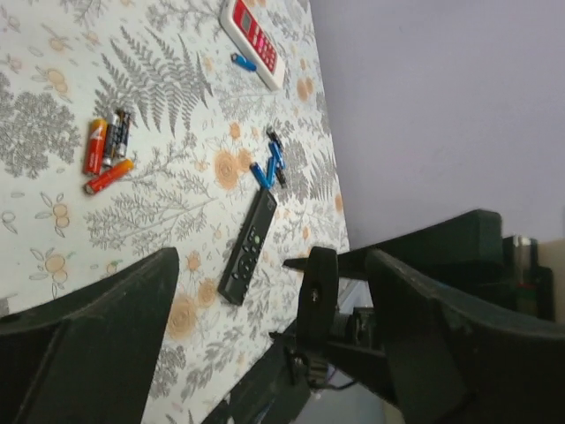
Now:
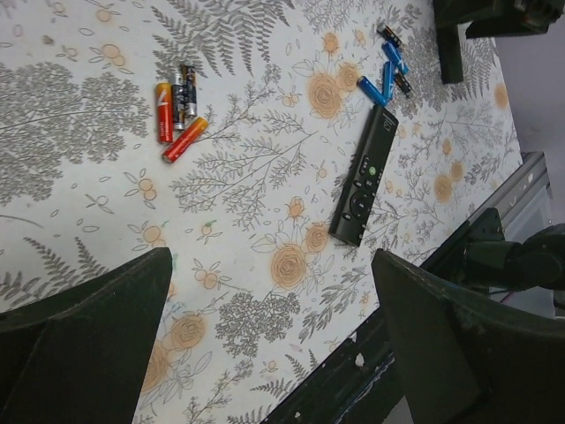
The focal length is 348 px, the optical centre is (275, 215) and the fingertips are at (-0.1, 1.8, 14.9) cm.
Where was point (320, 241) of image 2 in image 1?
[209, 296]
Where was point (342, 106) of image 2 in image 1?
[238, 182]
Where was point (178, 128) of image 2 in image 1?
[106, 163]
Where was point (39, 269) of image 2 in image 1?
out of view
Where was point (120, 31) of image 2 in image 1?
[69, 63]
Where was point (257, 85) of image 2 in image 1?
[177, 146]
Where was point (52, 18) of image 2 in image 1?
[4, 28]
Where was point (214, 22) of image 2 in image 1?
[152, 85]
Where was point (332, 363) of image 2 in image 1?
out of view
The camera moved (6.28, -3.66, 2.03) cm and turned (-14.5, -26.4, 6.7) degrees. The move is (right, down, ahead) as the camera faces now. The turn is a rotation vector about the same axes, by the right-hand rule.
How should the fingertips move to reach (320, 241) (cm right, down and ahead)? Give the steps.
Same point in image 1: (209, 296)
Lens distortion: small
Corrected for the turn = (209, 296) rotated by (14.5, 26.4, -6.7) degrees = (377, 204)
Shift in x = 377 - 320 = 57 px
Pixels from centre = 377 - 275 = 102 px
Depth = (focal length * move right - pixels from centre * move ahead) / shift = (348 * 6.28 - 102 * 2.03) / 57 = (2185.44 - 207.06) / 57 = 1978.38 / 57 = 34.7 cm
Right of the camera = (x - centre x) * depth / focal length = (320 - 275) * 34.7 / 348 = 4.5 cm
Down from the camera = (y - centre y) * depth / focal length = (241 - 215) * 34.7 / 348 = 2.6 cm
Offset = (right, down, depth) - fingertips = (4.5, 2.6, 34.7) - (-0.1, 1.8, 14.9) = (4.6, 0.8, 19.8) cm
Would closing now pinch that exact spot? no
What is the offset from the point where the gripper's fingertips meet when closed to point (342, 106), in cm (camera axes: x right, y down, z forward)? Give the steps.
Same point in image 1: (238, 182)
Lens distortion: small
Corrected for the turn = (238, 182) rotated by (14.5, 26.4, -6.7) degrees = (397, 78)
Shift in x = 397 - 342 = 55 px
Pixels from centre = 397 - 275 = 122 px
Depth = (focal length * move right - pixels from centre * move ahead) / shift = (348 * 6.28 - 122 * 2.03) / 55 = (2185.44 - 247.66) / 55 = 1937.78 / 55 = 35.2 cm
Right of the camera = (x - centre x) * depth / focal length = (342 - 275) * 35.2 / 348 = 6.8 cm
Down from the camera = (y - centre y) * depth / focal length = (106 - 215) * 35.2 / 348 = -11.0 cm
Offset = (right, down, depth) - fingertips = (6.8, -11.0, 35.2) - (-0.1, 1.8, 14.9) = (6.9, -12.8, 20.3) cm
Would closing now pinch that exact spot? no
